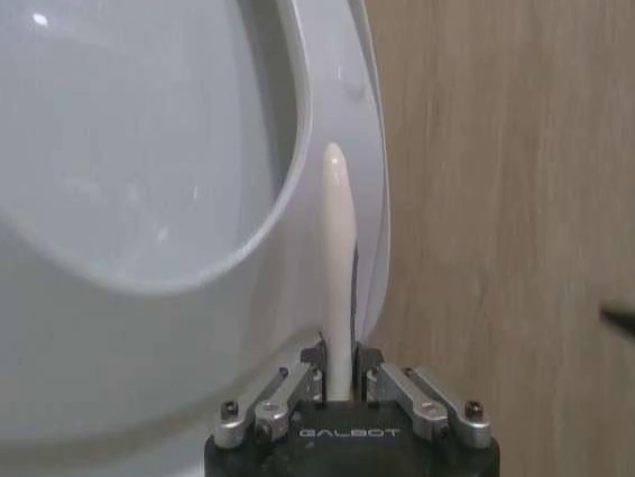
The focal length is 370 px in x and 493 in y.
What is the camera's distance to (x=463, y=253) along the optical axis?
1.798ft

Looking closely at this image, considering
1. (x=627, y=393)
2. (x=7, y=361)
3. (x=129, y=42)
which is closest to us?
(x=7, y=361)

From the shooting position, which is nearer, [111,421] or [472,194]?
[111,421]

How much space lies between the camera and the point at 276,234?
24.6 centimetres

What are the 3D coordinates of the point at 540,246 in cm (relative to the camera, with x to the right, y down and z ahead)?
(29.7, 0.8, 47.7)

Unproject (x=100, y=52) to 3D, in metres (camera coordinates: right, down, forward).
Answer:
(-0.136, -0.088, 0.233)

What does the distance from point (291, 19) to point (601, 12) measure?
41.2 centimetres

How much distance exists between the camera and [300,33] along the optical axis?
268 mm

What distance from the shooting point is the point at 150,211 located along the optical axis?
24.4 cm

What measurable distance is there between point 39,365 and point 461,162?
0.533 meters

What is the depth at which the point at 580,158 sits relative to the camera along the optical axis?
44.8 centimetres

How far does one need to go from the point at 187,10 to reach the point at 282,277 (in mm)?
163

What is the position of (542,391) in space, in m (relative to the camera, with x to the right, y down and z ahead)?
(0.299, 0.152, 0.472)

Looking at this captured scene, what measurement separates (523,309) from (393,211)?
0.235 m

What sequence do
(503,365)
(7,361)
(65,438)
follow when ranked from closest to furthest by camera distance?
(7,361) → (65,438) → (503,365)

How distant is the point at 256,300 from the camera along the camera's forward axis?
0.824 feet

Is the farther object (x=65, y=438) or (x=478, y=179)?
(x=478, y=179)

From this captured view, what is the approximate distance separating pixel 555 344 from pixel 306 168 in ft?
1.324

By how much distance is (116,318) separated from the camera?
190mm

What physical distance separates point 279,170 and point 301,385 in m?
0.147

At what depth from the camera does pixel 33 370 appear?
0.172m

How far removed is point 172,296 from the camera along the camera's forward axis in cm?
20.8

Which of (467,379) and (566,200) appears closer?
(566,200)
